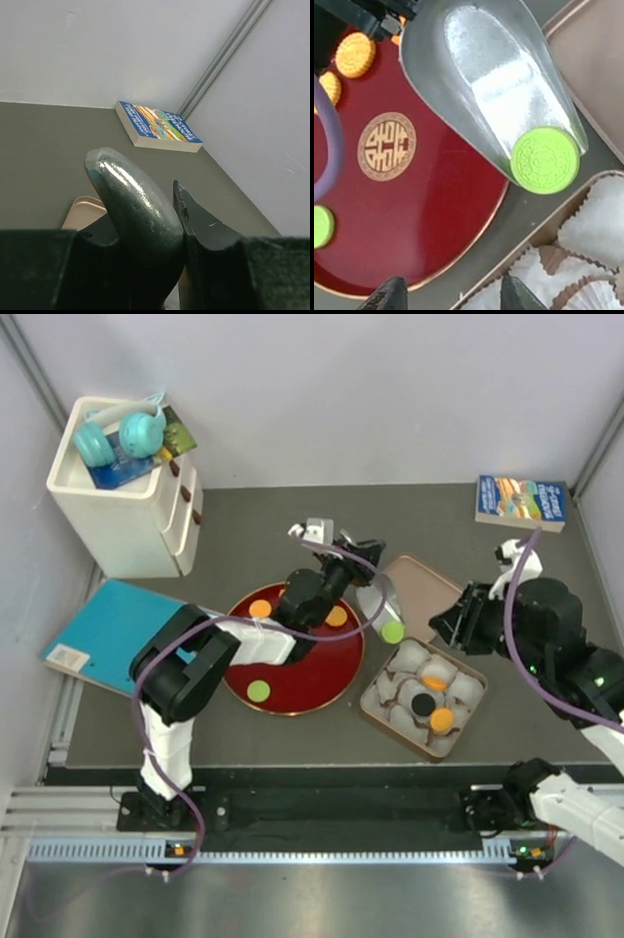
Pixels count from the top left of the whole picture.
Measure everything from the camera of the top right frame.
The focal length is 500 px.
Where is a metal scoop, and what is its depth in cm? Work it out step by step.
Location: (484, 69)
Edge pixels: (427, 105), (549, 52)
Apparent size = √((549 − 427)² + (105 − 52)²) = 133 px
Actual size ≈ 7.8 cm
Distance = focal length × actual size / apparent size = 500 × 7.8 / 133 = 29.3 cm
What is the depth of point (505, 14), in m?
0.29
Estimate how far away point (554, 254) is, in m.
0.38
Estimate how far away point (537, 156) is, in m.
0.32
